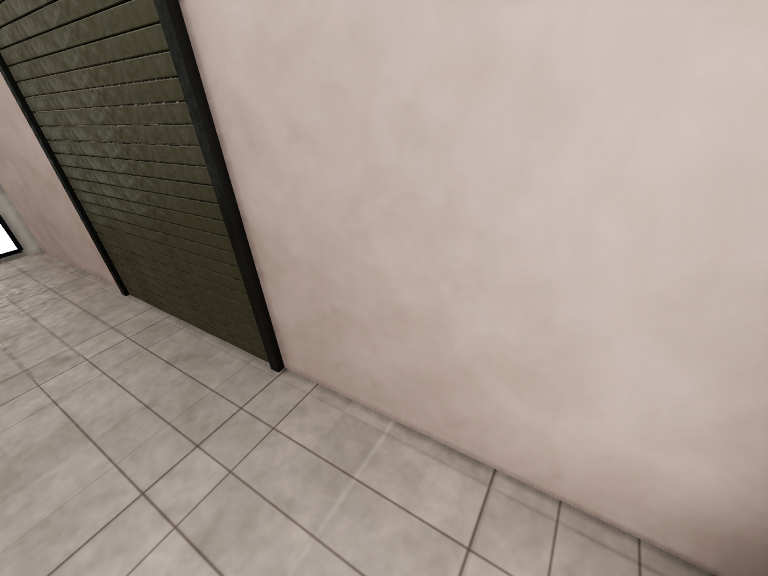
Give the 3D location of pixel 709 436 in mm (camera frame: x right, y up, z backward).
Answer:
(1036, -472, -1057)

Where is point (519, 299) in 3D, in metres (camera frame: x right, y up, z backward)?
(0.482, -0.041, -1.183)

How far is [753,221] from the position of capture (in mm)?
776

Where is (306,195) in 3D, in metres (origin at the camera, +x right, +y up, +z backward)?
(-0.349, 0.417, -1.497)

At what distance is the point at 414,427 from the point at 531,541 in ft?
2.369

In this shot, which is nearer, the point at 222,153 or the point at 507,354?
the point at 507,354

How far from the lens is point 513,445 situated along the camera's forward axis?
1.545m

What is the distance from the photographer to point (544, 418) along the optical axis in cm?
137.4

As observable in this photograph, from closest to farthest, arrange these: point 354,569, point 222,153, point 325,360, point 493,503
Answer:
point 354,569 → point 493,503 → point 222,153 → point 325,360

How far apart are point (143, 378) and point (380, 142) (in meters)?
2.423

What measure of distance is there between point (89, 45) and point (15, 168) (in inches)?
119.00

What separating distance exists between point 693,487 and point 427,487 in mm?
1031

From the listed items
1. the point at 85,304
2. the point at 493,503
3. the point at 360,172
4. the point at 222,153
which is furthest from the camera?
the point at 85,304

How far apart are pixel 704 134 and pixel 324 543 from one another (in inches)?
75.05

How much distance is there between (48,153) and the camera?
9.003 feet

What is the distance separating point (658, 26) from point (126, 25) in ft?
6.897

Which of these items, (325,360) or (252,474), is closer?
(252,474)

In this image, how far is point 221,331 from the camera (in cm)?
265.9

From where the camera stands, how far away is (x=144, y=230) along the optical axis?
2534 mm

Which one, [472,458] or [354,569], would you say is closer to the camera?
[354,569]

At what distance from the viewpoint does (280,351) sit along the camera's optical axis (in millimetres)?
2337

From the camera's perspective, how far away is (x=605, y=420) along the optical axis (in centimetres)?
122.8

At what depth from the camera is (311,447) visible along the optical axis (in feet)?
6.099
